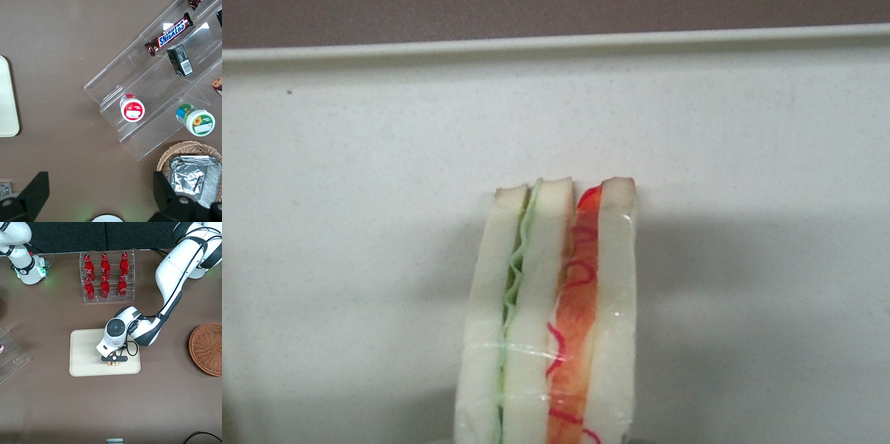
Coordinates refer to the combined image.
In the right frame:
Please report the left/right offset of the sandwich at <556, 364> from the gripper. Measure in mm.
4 mm right.
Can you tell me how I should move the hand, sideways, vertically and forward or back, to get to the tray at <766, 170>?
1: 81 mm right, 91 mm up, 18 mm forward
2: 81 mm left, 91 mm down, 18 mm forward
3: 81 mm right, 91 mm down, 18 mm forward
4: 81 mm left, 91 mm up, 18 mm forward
1: 81 mm right, 91 mm up, 18 mm forward
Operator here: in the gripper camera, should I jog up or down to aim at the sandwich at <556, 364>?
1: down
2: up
2: up
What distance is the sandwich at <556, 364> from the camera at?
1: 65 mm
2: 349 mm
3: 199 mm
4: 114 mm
4: 114 mm
